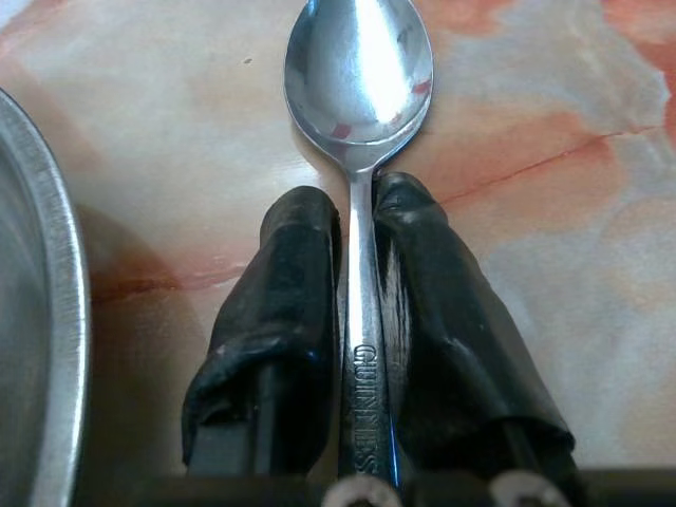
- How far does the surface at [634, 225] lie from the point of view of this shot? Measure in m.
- Approx. 0.101 m
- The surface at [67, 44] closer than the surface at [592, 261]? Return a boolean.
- False
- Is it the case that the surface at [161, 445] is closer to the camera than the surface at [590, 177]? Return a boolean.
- True
